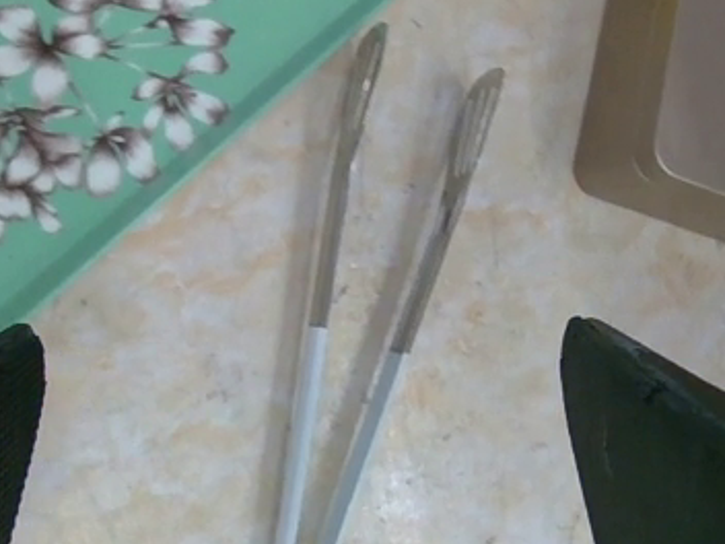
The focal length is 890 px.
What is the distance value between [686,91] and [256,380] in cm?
24.5

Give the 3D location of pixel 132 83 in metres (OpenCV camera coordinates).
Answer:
(-0.106, -0.087, 0.399)

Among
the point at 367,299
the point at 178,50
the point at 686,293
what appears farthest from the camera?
the point at 686,293

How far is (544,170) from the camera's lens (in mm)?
479

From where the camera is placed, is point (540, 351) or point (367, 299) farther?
point (540, 351)

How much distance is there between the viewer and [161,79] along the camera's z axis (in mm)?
404

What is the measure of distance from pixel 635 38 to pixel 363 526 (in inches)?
10.97

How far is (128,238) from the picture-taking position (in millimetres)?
400

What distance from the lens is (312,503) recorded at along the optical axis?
42.4cm

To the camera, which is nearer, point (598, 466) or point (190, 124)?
point (598, 466)

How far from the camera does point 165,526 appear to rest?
1.308ft

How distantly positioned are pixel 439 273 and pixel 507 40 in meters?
0.132

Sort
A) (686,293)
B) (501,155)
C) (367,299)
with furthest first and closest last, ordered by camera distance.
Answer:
(686,293) > (501,155) > (367,299)

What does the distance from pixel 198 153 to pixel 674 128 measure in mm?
223

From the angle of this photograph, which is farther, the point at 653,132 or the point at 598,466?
the point at 653,132

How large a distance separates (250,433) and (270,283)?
0.070 meters

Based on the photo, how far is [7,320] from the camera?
370 mm

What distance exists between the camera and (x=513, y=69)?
0.476m

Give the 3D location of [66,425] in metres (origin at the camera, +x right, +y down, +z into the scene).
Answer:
(-0.130, 0.067, 0.386)

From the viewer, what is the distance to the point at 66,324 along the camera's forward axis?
38.8 centimetres

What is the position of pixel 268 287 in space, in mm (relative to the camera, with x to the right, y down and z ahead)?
(-45, 7, 422)

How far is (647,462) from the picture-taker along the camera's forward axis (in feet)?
0.379

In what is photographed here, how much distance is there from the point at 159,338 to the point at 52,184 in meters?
0.084
